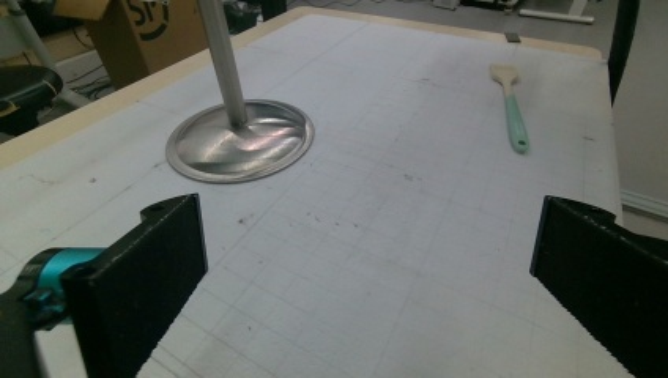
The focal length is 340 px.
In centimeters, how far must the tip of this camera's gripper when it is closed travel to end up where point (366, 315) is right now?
11.7

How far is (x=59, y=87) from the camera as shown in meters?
0.96

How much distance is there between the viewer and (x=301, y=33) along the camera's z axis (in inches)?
22.78

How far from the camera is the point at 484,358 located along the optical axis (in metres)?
0.19

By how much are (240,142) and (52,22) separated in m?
2.51

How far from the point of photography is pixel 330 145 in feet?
1.11

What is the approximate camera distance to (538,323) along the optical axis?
20.2cm

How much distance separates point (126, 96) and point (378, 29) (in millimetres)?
408

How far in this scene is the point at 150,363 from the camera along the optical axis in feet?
0.62

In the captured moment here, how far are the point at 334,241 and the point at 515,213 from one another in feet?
0.47

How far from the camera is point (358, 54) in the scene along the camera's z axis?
0.51 m

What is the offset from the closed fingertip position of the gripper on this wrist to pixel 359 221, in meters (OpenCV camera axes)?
(0.010, 0.018, 0.150)

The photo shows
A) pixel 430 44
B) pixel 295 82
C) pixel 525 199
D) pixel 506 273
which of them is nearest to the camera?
pixel 506 273

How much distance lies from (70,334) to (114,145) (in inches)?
8.12

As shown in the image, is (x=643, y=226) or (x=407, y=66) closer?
(x=407, y=66)

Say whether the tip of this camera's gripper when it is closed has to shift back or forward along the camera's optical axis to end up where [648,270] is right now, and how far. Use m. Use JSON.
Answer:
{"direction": "back", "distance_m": 0.050}

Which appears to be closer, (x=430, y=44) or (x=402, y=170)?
(x=402, y=170)

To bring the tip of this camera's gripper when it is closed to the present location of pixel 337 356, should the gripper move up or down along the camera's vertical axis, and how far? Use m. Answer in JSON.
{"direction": "down", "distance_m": 0.086}

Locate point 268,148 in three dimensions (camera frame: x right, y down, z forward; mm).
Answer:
(-63, -38, 329)

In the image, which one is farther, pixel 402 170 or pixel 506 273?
pixel 402 170

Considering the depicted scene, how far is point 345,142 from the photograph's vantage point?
0.34 meters

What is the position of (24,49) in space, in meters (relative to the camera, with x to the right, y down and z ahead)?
(-1.370, -0.615, 1.503)

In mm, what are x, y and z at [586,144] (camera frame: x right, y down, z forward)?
(248, -44, 334)

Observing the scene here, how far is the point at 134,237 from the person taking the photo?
0.228ft

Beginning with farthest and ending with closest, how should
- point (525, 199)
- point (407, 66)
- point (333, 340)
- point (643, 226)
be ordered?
point (643, 226), point (407, 66), point (525, 199), point (333, 340)

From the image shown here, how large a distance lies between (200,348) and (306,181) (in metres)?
0.15

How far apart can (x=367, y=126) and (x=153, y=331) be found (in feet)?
1.03
